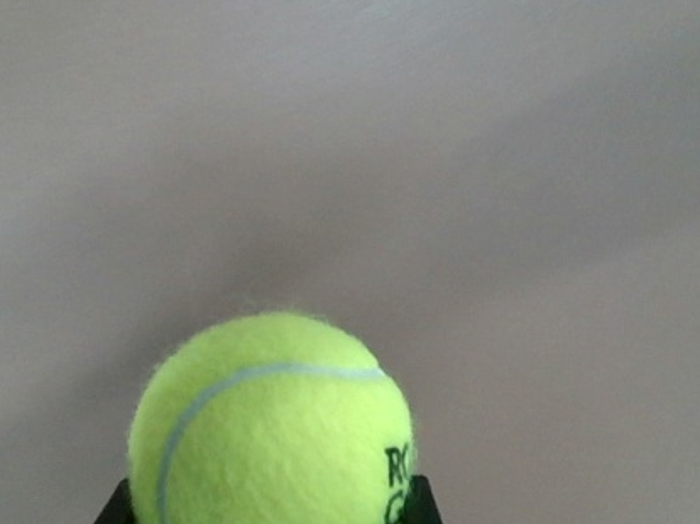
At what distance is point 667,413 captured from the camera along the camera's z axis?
0.974 ft

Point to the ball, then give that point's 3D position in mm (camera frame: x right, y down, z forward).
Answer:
[273, 469], at (-14, 39, 122)

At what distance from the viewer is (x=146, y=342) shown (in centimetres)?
27.6

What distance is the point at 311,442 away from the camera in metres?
0.124

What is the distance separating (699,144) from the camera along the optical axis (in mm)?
264

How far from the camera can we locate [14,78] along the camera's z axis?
9.60 inches

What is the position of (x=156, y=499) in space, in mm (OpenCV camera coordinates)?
(-38, 47, 127)

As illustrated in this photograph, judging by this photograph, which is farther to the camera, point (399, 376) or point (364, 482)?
point (399, 376)

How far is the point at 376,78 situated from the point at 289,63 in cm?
3.3

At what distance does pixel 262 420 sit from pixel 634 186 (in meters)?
0.203

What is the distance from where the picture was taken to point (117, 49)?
0.243m

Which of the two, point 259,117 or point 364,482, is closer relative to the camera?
point 364,482

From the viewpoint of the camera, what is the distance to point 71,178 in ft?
0.838

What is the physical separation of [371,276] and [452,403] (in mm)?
69

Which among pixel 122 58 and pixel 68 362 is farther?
pixel 68 362

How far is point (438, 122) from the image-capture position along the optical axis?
0.257 meters

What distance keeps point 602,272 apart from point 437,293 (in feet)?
0.228

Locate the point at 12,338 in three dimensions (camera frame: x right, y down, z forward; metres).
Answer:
(-0.145, 0.033, 0.273)
